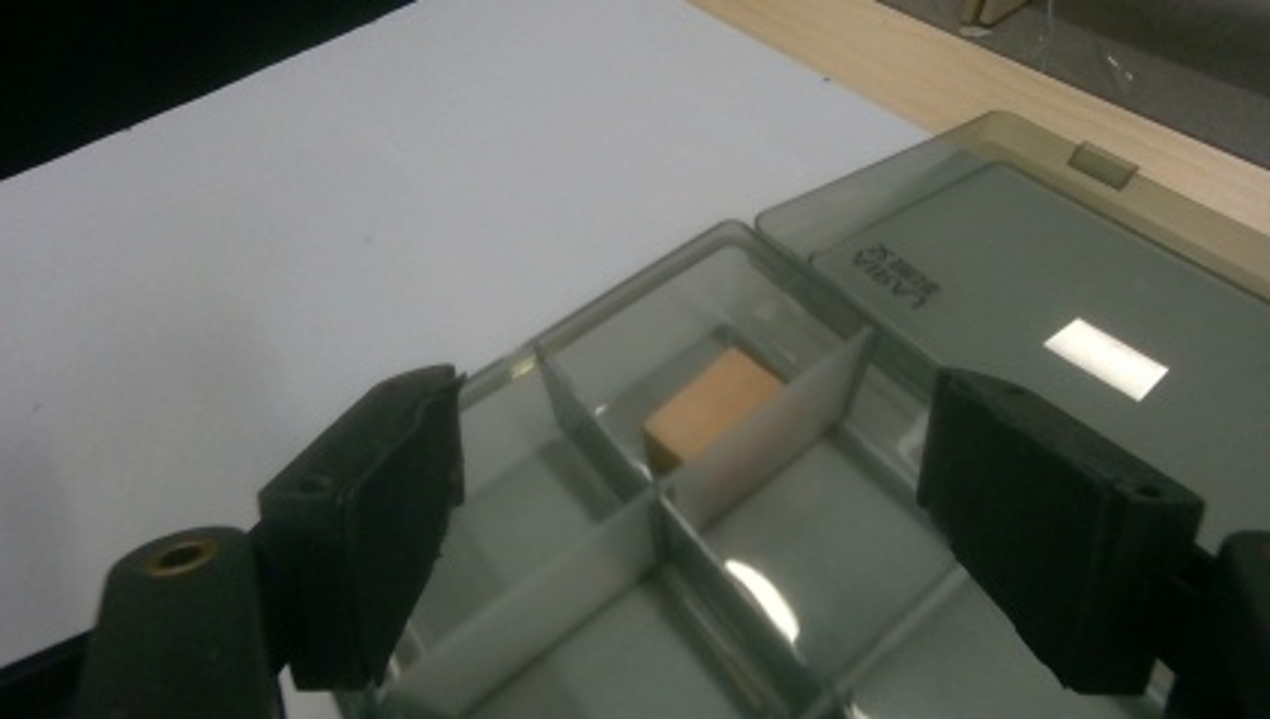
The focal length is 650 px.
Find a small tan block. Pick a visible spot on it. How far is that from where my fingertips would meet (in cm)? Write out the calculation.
Where the fingertips would meet: at (685, 397), depth ≈ 11.2 cm
Small tan block: at (735, 387), depth ≈ 17.2 cm
Forward = object depth − fingertip depth = 17.2 − 11.2 = 6.0 cm
Right of the fingertips ≈ 1.8 cm
Down from the fingertips ≈ 0.1 cm
Distance = √(forward² + right² + down²) = √(6.0² + 1.8² + 0.1²) = 6.3 cm
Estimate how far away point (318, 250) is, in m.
0.241
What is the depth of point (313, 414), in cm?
19.9
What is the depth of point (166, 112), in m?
0.301
